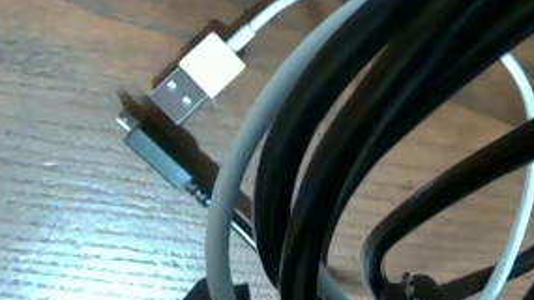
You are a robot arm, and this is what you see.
> What does the USB plug at (x=210, y=66) measure across?
1.4 centimetres
> How much length does the USB plug at (x=210, y=66) have?
2.7 centimetres
> Guess how far the USB plug at (x=210, y=66) is from the lens.
17.7 centimetres
